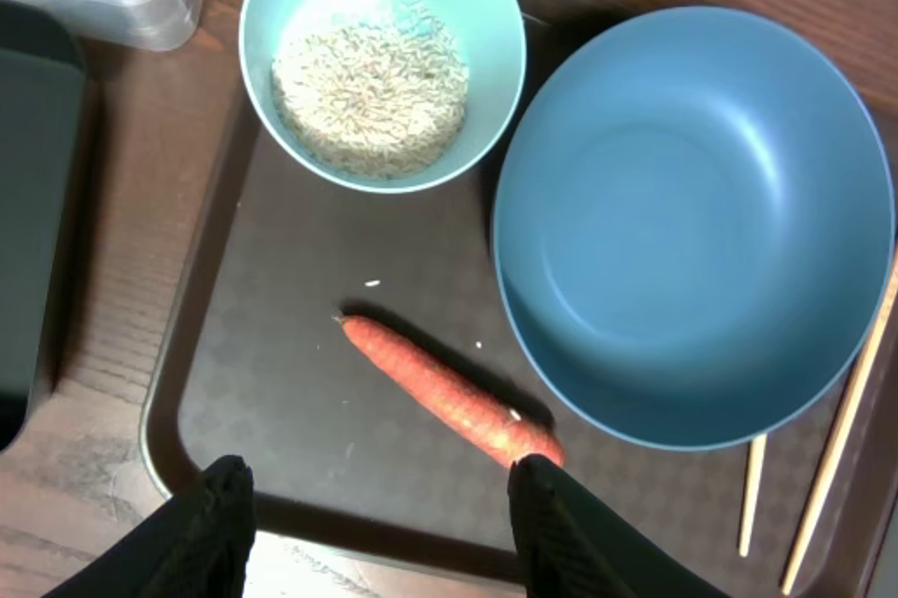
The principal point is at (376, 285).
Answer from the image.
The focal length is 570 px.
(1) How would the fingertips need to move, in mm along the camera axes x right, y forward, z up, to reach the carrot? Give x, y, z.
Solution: [64, 175, -40]
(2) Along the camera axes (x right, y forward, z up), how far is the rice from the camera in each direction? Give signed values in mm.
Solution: [-4, 263, 98]
